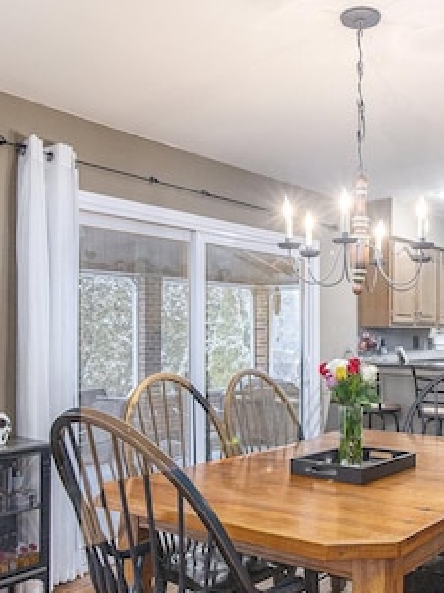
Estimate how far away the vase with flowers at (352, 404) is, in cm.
227.5
